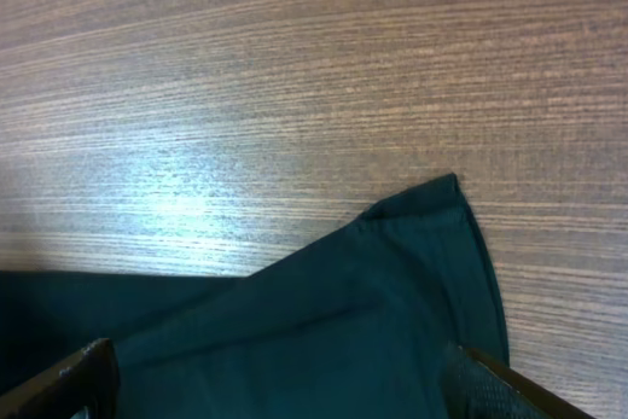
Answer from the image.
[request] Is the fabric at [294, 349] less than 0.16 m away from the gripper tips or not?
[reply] yes
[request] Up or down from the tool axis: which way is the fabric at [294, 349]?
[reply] down
